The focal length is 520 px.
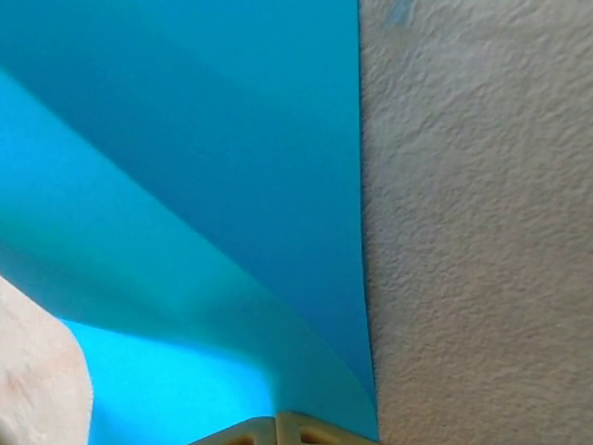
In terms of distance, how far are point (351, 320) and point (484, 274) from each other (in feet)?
0.068

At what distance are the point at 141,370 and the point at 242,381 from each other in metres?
0.038

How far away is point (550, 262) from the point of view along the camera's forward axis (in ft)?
0.166

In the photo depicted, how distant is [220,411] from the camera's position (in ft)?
0.336

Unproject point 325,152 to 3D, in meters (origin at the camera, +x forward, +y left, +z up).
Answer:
(0.063, -0.003, 0.008)

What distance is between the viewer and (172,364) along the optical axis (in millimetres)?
107

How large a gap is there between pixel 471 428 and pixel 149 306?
0.066 meters

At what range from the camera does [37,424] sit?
8.83 inches

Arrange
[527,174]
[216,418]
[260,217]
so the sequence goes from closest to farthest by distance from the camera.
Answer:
[527,174]
[260,217]
[216,418]

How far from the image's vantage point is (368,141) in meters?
0.060

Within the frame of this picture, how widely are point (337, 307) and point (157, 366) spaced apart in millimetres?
59

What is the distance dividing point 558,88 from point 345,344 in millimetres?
42

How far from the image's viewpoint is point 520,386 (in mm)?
57

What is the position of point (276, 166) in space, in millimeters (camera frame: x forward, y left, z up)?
(68, 3, 7)

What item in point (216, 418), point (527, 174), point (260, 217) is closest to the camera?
point (527, 174)

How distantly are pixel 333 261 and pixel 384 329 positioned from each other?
11 millimetres

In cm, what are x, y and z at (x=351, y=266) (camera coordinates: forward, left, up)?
(6.7, -0.7, -0.6)

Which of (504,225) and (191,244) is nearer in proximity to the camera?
(504,225)

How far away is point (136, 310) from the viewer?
0.350 feet

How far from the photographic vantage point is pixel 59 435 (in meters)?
0.202

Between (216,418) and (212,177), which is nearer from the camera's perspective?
(212,177)

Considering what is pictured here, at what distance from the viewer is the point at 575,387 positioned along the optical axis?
2.07 inches
